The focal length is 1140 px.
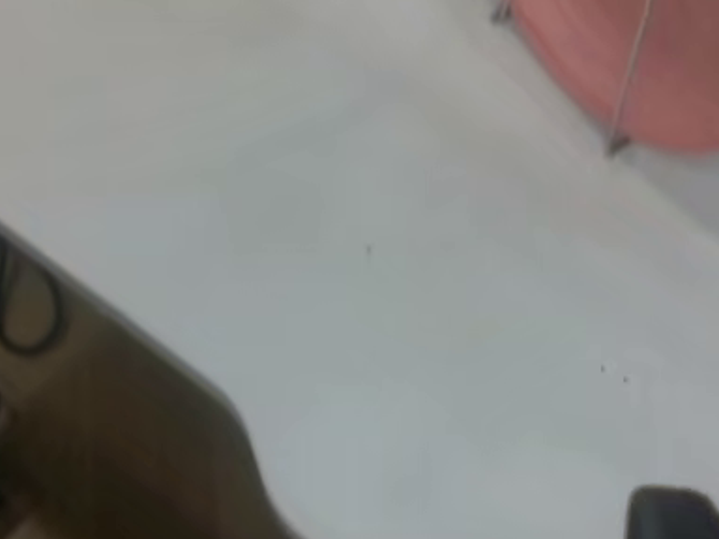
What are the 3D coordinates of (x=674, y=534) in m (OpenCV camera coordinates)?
(0.030, 0.026, 0.111)

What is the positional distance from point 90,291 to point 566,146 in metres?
0.210

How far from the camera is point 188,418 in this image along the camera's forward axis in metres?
1.316

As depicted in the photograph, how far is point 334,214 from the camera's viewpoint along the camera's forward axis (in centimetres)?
47.5

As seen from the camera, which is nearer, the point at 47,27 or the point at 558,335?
the point at 558,335

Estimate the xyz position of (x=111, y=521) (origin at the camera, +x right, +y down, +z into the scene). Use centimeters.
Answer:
(-27.6, 28.1, 126.3)

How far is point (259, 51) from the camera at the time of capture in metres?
0.511

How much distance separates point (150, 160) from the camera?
483 mm

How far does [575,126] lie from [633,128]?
0.028 m

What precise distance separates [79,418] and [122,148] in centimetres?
88.9

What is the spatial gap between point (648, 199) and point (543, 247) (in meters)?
0.052

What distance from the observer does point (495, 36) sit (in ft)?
1.705

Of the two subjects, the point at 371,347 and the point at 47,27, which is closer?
the point at 371,347

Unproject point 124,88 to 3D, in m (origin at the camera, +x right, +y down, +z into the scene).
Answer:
(-0.103, -0.079, 0.498)

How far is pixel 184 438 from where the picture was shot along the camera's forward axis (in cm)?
130.5

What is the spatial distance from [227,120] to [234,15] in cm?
5.6

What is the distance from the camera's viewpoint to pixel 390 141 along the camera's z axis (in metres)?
0.492

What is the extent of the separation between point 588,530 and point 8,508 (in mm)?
990

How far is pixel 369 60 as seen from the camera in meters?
0.511

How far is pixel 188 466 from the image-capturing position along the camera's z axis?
1290mm

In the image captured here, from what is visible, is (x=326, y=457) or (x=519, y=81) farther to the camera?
(x=519, y=81)
